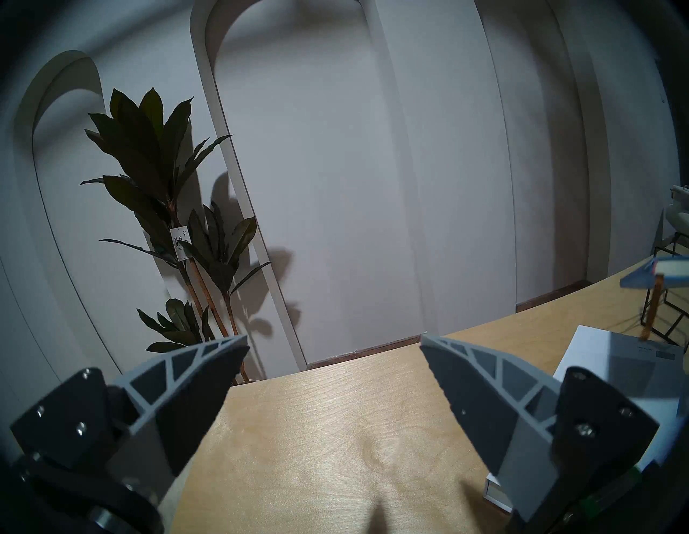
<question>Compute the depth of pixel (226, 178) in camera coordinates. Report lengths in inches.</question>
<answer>43.3 in</answer>
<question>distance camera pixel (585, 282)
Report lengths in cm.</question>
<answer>160.0 cm</answer>
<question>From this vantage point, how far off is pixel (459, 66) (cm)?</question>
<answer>102.3 cm</answer>
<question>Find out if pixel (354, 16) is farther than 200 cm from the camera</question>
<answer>No</answer>
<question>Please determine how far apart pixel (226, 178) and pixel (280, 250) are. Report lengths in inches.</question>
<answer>18.5 in</answer>
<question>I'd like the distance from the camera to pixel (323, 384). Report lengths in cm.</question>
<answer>42.9 cm</answer>
